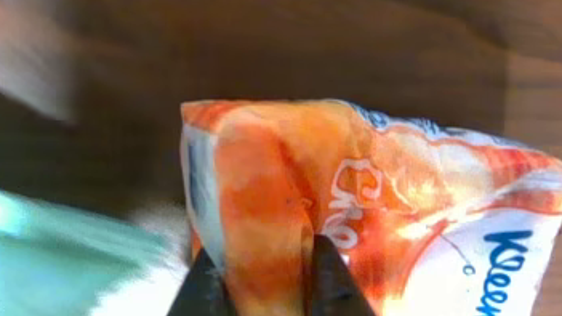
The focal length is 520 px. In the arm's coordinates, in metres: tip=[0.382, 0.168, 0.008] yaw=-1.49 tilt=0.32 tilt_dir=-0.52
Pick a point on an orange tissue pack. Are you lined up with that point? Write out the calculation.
Orange tissue pack: pixel (391, 212)
Where the gripper would land: (255, 290)
Error right in the image ≈ 0.023 m
Error up in the image ≈ 0.015 m
Image right, in the arm's axes = (cos(yaw), sin(yaw)) = (cos(-1.49), sin(-1.49)) = (0.081, -0.997)
Image up, in the arm's axes = (-sin(yaw), cos(yaw)) = (0.997, 0.081)
Move = error right · image right + error up · image up = 0.023 · (0.081, -0.997) + 0.015 · (0.997, 0.081) = (0.017, -0.022) m
Target = tip + move = (0.382, 0.168) + (0.017, -0.022) = (0.399, 0.146) m
Distance to move = √(0.017² + (-0.022)²) = 0.028 m
Lined up (within 0.02 m)? 0.028 ≥ 0.02, so no
